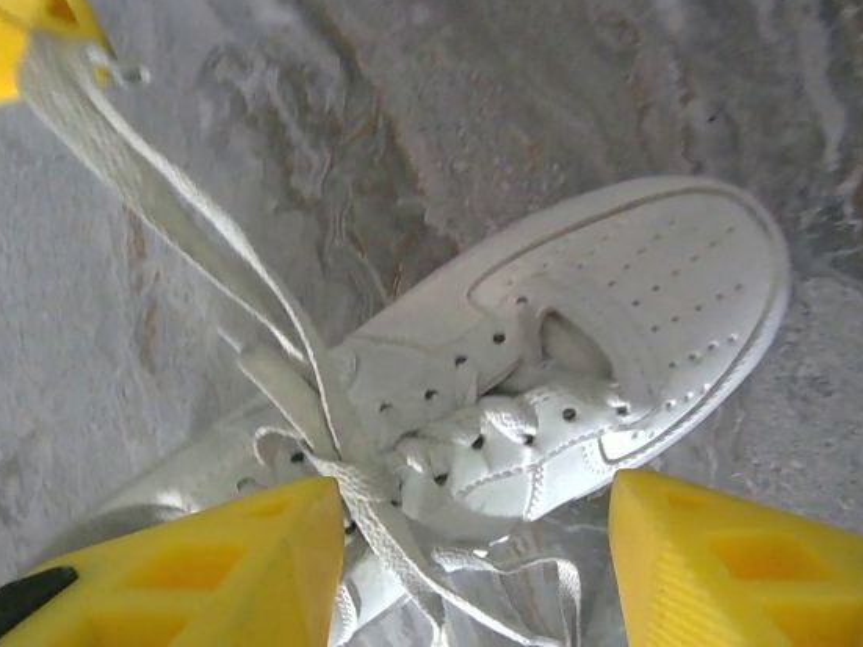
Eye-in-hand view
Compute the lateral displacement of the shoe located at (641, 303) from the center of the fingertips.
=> Right by 4.9 cm
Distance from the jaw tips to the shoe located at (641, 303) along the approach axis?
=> Approx. 8.8 cm
